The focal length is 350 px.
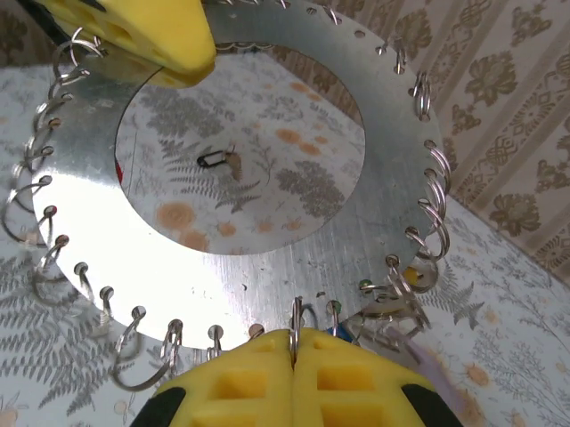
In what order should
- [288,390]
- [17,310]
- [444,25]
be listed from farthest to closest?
[444,25], [17,310], [288,390]

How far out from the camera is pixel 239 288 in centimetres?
10.4

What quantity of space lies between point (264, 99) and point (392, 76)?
504mm

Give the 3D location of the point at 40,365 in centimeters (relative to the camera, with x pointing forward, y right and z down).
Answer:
(24.9, -17.9, 11.0)

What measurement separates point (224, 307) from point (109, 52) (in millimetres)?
106

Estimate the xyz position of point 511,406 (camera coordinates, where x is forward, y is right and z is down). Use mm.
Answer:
(316, 206, 177)

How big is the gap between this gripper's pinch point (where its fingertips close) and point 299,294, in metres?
0.016

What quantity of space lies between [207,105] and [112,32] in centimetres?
44.3

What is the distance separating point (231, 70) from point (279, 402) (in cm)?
67.5

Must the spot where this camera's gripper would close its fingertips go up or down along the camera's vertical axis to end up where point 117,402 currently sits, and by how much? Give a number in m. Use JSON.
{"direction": "down", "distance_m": 0.099}

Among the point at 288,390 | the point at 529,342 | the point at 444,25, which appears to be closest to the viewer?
the point at 288,390

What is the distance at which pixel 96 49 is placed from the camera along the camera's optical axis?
0.427ft

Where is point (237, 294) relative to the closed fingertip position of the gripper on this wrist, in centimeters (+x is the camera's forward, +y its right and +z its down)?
(1.0, -1.6, -1.2)

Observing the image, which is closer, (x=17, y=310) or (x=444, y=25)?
(x=17, y=310)

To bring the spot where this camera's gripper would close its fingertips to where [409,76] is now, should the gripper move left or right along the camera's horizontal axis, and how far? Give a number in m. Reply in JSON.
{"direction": "right", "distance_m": 0.046}

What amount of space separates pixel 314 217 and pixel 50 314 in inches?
11.05

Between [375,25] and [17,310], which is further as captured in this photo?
[375,25]

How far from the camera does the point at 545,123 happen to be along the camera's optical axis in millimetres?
445

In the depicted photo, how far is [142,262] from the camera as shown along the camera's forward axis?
10.6cm

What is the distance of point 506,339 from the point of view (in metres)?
0.369

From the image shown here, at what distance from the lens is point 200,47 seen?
0.425 feet

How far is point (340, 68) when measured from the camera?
0.136m

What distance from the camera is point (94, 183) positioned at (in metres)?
0.114

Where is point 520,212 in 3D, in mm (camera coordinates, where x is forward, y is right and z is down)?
(500, 338, -2)

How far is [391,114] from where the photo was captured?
12.8cm

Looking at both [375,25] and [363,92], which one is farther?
[375,25]

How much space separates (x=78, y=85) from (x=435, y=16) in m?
0.539
